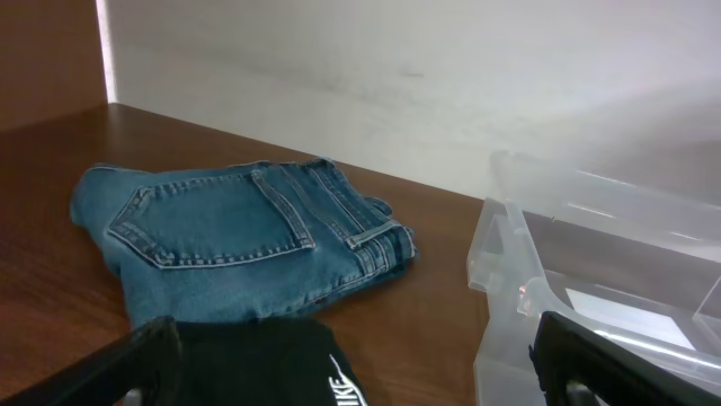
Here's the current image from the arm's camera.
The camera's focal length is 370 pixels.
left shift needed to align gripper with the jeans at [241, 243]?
yes
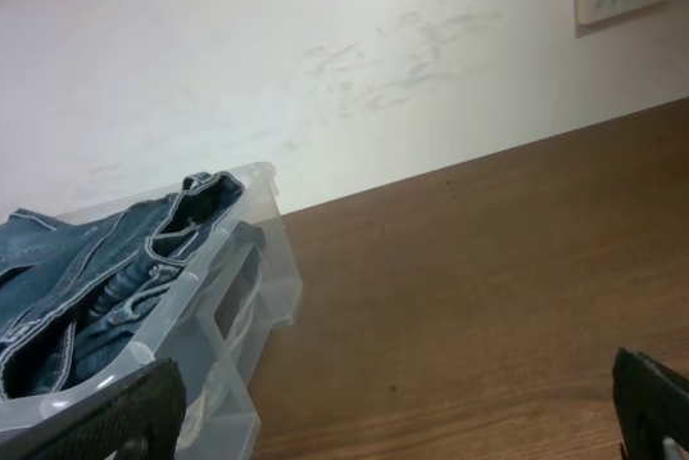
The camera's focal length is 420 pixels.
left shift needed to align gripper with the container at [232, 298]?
yes
